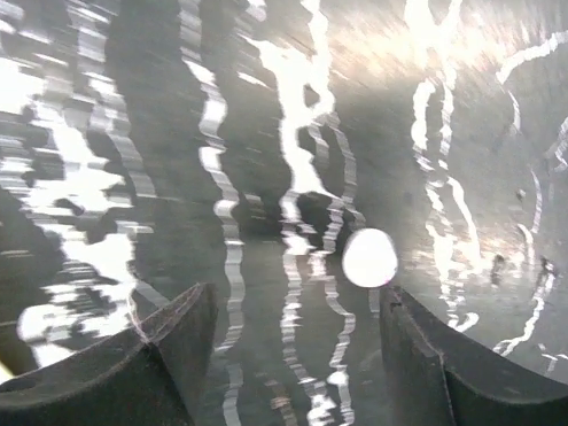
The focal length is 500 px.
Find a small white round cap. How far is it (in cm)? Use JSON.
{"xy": [368, 257], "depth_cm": 20.4}
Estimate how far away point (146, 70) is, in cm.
20.9
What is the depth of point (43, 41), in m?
0.21
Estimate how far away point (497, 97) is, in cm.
20.3
